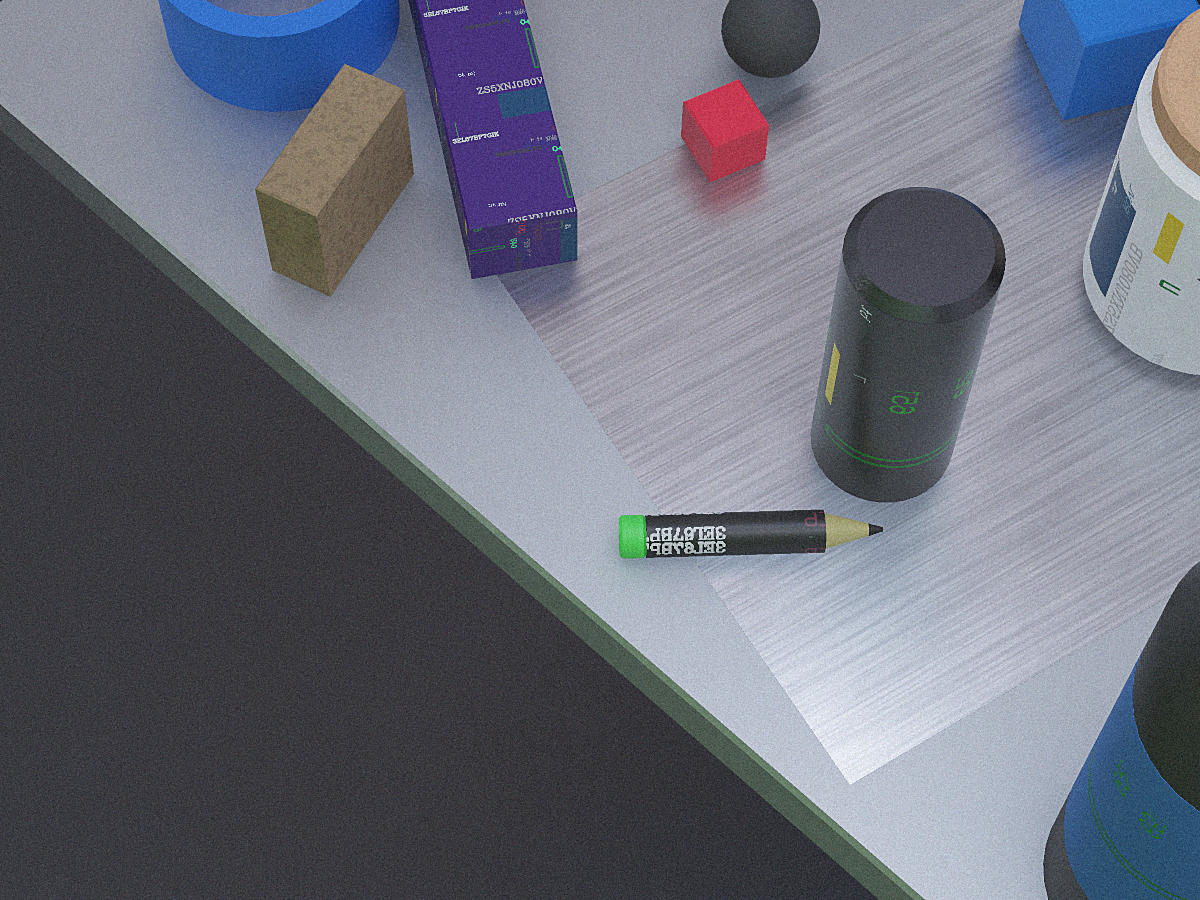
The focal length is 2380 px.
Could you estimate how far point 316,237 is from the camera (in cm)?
88.2

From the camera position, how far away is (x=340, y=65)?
947 mm

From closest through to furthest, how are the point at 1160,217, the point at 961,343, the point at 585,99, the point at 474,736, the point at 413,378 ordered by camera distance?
the point at 961,343
the point at 1160,217
the point at 413,378
the point at 585,99
the point at 474,736

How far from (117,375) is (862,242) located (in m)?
1.257

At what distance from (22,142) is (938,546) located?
0.411 metres

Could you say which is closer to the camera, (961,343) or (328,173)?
(961,343)

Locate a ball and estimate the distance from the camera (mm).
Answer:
(770, 35), 938 mm

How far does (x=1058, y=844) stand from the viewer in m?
0.785

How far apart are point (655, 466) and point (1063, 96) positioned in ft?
0.760

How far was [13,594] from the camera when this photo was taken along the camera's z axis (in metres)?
1.840

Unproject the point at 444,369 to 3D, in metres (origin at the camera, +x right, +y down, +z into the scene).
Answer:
(-0.059, -0.031, 0.903)

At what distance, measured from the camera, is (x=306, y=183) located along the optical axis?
0.875 m

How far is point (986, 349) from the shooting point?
90.9 centimetres

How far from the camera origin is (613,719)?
1794 mm

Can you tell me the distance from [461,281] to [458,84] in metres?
0.077

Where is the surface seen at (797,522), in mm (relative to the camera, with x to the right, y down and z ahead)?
(71, 26, 855)

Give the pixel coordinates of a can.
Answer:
[904,341]

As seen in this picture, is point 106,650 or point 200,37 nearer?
point 200,37

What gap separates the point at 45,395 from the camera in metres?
1.925
